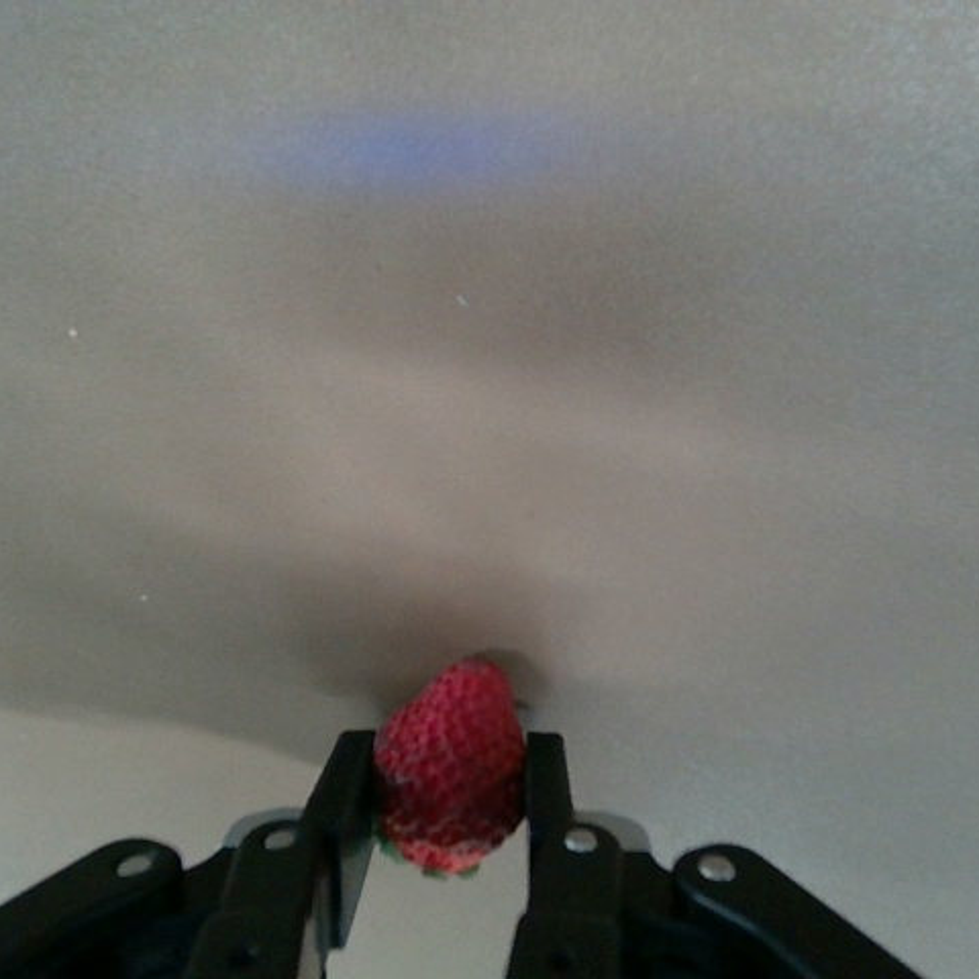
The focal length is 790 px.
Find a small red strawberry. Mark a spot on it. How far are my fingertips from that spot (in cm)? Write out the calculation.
Where the fingertips would meet: at (454, 780), depth ≈ 16.4 cm
Small red strawberry: at (449, 753), depth ≈ 14.2 cm
Ahead = object depth - fingertip depth = 14.2 - 16.4 = -2.2 cm
Right of the fingertips ≈ 0.1 cm
Down from the fingertips ≈ -1.3 cm
Distance = √(ahead² + right² + down²) = √((-2.2)² + 0.1² + (-1.3)²) = 2.6 cm
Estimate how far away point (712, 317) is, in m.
0.118
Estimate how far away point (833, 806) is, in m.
0.171
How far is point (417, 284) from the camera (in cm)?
11.7
